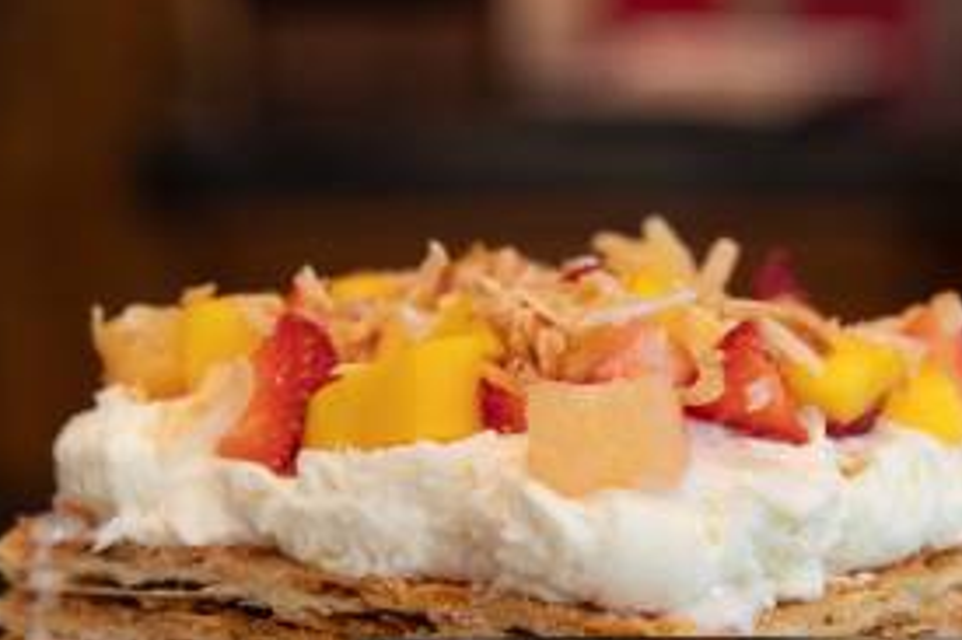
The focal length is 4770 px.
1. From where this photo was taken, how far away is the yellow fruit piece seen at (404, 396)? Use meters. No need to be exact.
Its depth is about 0.62m.
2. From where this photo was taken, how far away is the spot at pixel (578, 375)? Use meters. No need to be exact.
Its depth is about 0.62m.
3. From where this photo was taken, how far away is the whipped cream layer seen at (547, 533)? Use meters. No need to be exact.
Its depth is about 0.60m.
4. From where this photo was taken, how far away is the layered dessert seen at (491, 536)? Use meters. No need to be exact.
Its depth is about 0.61m.
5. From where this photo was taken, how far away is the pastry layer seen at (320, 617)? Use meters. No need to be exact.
Its depth is about 0.63m.
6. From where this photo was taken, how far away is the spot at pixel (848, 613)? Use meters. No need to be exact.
Its depth is about 0.63m.
